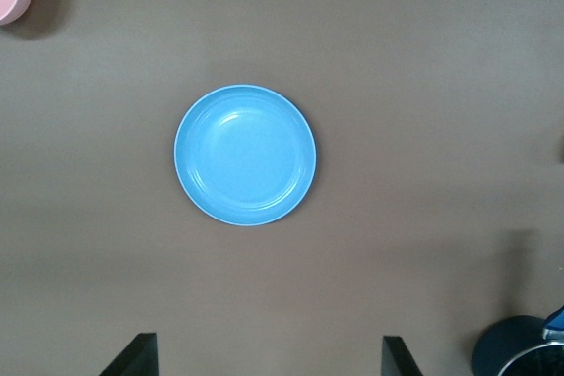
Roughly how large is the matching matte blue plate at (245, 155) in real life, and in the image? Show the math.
True size: about 20.2 cm
Edge pixels: (173, 155), (316, 155)
Size in pixels = 316 - 173 = 143 px
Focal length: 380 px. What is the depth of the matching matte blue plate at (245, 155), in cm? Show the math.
Distance from the camera = focal length * true size / size in pixels = 380 * 20.2 / 143 = 53.7 cm
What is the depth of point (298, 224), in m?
0.58
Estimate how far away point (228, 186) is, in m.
0.56
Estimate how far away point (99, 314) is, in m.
0.63
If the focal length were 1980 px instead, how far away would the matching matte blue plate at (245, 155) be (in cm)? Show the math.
Distance from the camera = focal length * true size / size in pixels = 1980 * 20.2 / 143 = 279.7 cm
